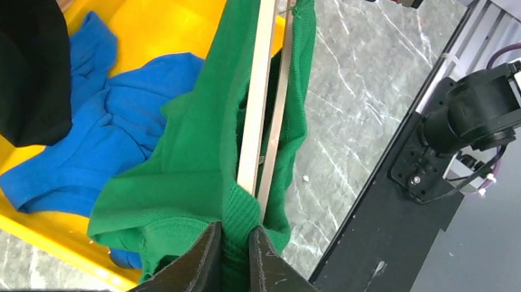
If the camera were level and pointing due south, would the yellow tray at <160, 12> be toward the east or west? east
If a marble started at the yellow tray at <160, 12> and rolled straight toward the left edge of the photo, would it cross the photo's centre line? no
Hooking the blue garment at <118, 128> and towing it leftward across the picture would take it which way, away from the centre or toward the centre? away from the centre
